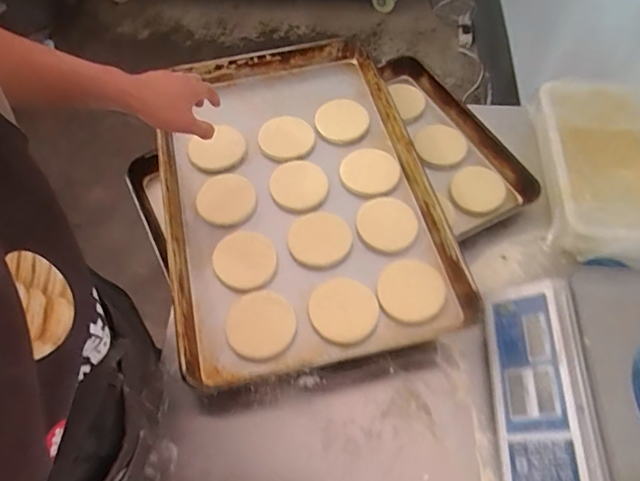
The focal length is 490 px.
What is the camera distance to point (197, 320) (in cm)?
69.7

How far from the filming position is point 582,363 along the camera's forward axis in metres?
0.601

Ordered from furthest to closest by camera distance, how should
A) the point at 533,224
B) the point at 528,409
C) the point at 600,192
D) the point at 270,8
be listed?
1. the point at 270,8
2. the point at 600,192
3. the point at 533,224
4. the point at 528,409

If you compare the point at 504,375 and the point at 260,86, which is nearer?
the point at 504,375

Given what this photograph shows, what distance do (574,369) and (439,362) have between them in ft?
0.585

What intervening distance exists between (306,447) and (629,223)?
1.854 feet

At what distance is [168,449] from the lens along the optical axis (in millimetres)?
645

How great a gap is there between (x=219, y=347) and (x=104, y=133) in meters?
1.691

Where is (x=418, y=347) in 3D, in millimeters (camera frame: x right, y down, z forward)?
(146, 160, 729)

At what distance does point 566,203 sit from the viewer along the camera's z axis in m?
0.730

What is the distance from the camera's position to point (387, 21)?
244.5 cm

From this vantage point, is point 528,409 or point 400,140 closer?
point 528,409

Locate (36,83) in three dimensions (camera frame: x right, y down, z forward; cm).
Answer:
(-32.7, -18.1, 56.2)

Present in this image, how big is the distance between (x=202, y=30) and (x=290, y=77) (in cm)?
172.9

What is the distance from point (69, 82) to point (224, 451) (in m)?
0.505

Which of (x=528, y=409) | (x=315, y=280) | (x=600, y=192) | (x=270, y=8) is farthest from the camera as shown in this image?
(x=270, y=8)

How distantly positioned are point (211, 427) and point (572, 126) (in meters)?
0.810

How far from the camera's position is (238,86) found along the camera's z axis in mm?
949

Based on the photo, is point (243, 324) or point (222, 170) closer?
point (243, 324)

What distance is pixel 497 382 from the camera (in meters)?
0.660

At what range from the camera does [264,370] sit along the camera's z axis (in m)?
0.643

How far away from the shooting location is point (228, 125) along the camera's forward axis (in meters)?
0.879

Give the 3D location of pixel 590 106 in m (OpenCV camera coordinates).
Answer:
(0.478, -0.236, 0.861)
